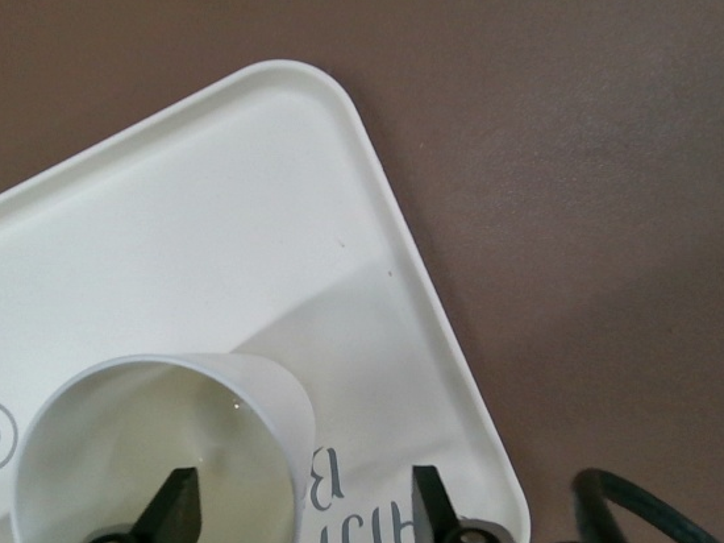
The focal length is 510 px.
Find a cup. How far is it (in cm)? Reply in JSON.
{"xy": [231, 415], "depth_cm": 20.6}
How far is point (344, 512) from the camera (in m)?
0.205
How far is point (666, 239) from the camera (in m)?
0.189
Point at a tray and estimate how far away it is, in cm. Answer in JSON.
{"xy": [233, 224], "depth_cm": 20.9}
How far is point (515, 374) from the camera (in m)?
0.197
